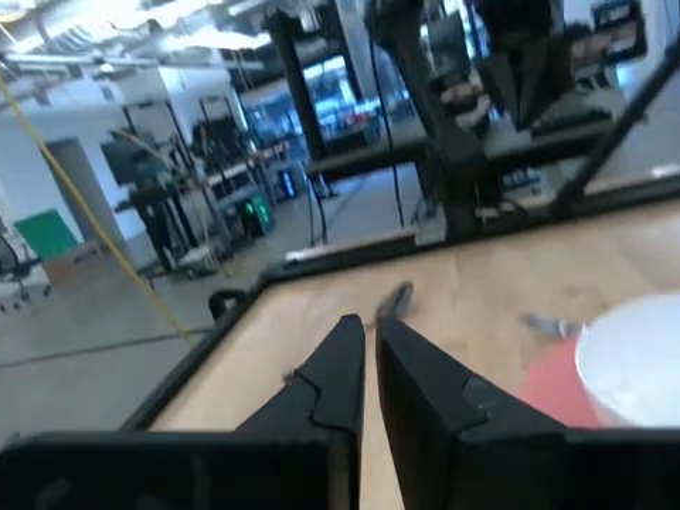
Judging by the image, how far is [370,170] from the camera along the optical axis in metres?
1.199

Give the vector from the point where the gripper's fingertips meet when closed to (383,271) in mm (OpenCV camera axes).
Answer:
(62, 7, 641)

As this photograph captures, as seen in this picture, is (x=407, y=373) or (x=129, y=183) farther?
(x=129, y=183)

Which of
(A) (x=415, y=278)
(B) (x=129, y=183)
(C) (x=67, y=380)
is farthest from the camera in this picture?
(B) (x=129, y=183)

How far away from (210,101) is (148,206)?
4.894 feet

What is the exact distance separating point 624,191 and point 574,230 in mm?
114

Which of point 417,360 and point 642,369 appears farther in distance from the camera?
point 642,369

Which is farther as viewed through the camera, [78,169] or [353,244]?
[78,169]

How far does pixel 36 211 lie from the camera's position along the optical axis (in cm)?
542.7

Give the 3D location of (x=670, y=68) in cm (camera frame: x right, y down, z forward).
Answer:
(43.2, -24.3, 60.5)

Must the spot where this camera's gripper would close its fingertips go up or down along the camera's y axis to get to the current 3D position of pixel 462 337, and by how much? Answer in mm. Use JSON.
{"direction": "down", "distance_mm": 69}

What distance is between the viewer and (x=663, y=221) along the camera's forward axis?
610 millimetres

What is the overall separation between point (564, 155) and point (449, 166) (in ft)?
1.375

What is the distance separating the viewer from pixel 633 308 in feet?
1.100

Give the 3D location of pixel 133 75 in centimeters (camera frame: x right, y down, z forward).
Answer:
(-231.0, -200.6, 506.7)

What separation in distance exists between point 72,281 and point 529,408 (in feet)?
21.059

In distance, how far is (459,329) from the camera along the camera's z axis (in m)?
0.510

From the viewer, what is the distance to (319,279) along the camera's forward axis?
80.8 centimetres

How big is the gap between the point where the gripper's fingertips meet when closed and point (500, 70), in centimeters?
38.5

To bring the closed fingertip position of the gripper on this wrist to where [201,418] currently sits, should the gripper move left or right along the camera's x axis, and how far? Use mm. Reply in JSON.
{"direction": "left", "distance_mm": 159}

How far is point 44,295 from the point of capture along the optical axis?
17.671 feet

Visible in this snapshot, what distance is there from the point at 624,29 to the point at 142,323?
148.72 inches

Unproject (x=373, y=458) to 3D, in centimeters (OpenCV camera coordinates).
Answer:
(2.6, 16.3, 36.4)

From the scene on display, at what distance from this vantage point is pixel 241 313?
75.4 cm

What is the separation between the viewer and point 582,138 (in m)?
0.944

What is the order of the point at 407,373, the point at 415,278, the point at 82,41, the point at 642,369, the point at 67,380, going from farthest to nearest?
the point at 82,41
the point at 67,380
the point at 415,278
the point at 642,369
the point at 407,373

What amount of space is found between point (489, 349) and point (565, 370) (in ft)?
0.312
